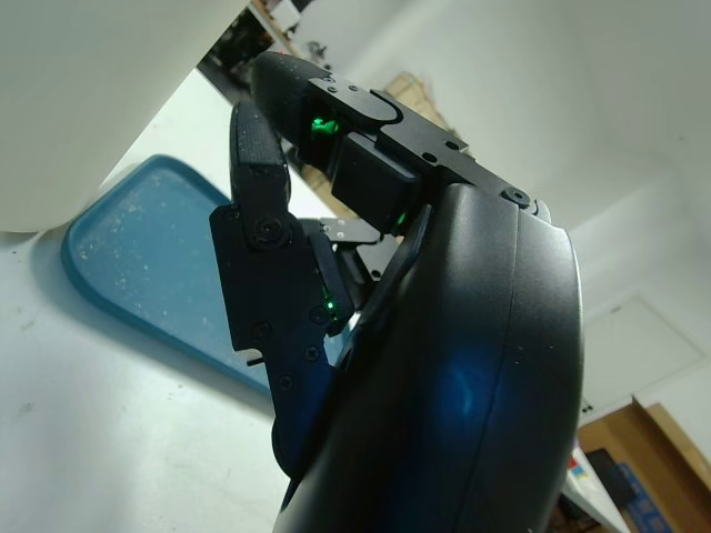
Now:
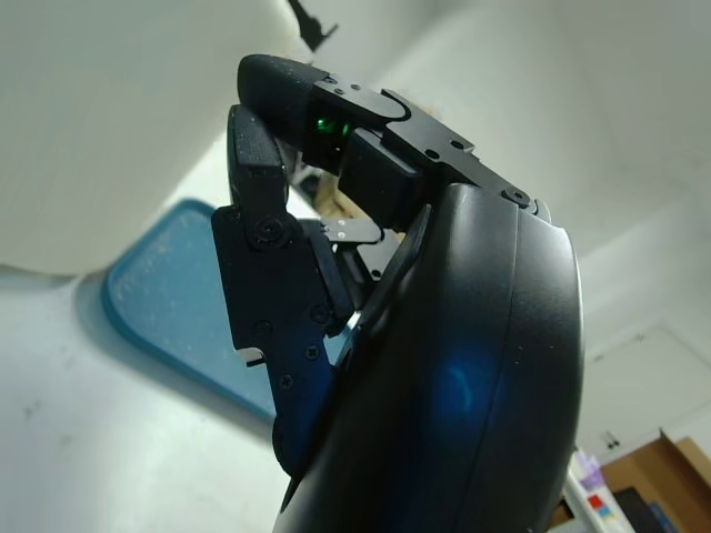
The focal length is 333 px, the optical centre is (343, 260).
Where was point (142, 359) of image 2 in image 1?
[111, 323]
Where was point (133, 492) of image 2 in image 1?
[104, 461]
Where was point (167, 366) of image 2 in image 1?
[139, 331]
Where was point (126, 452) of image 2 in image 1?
[94, 420]
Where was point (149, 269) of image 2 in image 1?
[117, 228]
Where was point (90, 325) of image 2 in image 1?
[50, 286]
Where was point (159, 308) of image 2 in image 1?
[129, 270]
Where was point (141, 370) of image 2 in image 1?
[110, 334]
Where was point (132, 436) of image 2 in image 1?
[101, 404]
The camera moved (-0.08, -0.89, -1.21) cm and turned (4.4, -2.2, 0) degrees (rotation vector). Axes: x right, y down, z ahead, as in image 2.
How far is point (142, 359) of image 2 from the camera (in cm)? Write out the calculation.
Match in image 1: (111, 323)
Lens distortion: small
Corrected for the turn = (111, 323) rotated by (-4.4, 2.2, 0) degrees = (126, 348)
Parallax in x = 126 - 142 = -16 px
Pixels from centre = 126 - 343 = -217 px
Depth = (focal length * move right - pixels from centre * move ahead) / parallax = (333 * (-0.08) - (-217) * (-1.21)) / (-16) = (-26.64 - 262.57) / (-16) = -289.21 / (-16) = 18.1 cm
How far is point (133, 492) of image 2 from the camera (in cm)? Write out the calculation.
Match in image 1: (104, 461)
Lens distortion: small
Corrected for the turn = (104, 461) rotated by (-4.4, 2.2, 0) degrees = (111, 491)
Parallax in x = 111 - 133 = -22 px
Pixels from centre = 111 - 343 = -232 px
Depth = (focal length * move right - pixels from centre * move ahead) / parallax = (333 * (-0.08) - (-232) * (-1.21)) / (-22) = (-26.64 - 280.72) / (-22) = -307.36 / (-22) = 14.0 cm
